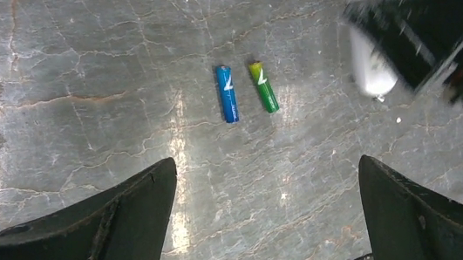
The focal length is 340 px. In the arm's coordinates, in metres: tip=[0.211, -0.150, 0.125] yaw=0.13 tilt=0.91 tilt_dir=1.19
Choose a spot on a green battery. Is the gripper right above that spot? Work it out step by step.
Green battery: pixel (257, 70)
Going straight down, the gripper lands at: (180, 135)
Error right in the picture ≈ 0.059 m
Error up in the picture ≈ 0.047 m
Picture right, in the arm's axes = (cos(yaw), sin(yaw)) = (cos(0.13), sin(0.13)) = (0.992, 0.130)
Picture up, in the arm's axes = (-sin(yaw), cos(yaw)) = (-0.130, 0.992)
Move = error right · picture right + error up · picture up = 0.059 · (0.992, 0.130) + 0.047 · (-0.130, 0.992) = (0.052, 0.054) m
New position = tip + move = (0.211, -0.150) + (0.052, 0.054) = (0.263, -0.096) m
Length of the move = √(0.052² + 0.054²) = 0.075 m
Lined up (within 0.02 m)? 0.075 ≥ 0.02, so no
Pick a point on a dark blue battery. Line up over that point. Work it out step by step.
Dark blue battery: pixel (224, 71)
Going straight down, the gripper lands at: (180, 135)
Error right in the picture ≈ 0.031 m
Error up in the picture ≈ 0.045 m
Picture right, in the arm's axes = (cos(yaw), sin(yaw)) = (cos(0.13), sin(0.13)) = (0.992, 0.130)
Picture up, in the arm's axes = (-sin(yaw), cos(yaw)) = (-0.130, 0.992)
Move = error right · picture right + error up · picture up = 0.031 · (0.992, 0.130) + 0.045 · (-0.130, 0.992) = (0.025, 0.049) m
New position = tip + move = (0.211, -0.150) + (0.025, 0.049) = (0.236, -0.101) m
Length of the move = √(0.025² + 0.049²) = 0.055 m
Lined up already (within 0.02 m)? 0.055 ≥ 0.02, so no
